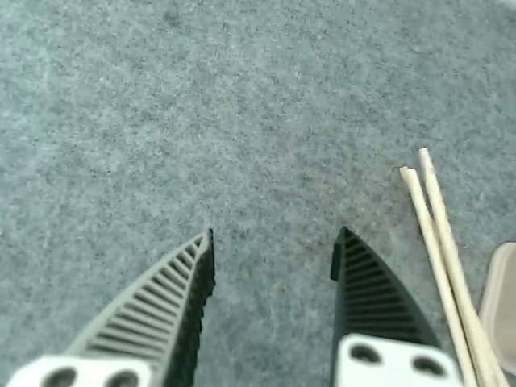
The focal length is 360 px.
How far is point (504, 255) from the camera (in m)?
0.196
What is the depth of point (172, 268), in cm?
10.7
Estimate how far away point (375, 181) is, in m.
0.193
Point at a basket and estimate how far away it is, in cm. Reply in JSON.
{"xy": [501, 306], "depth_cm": 18.5}
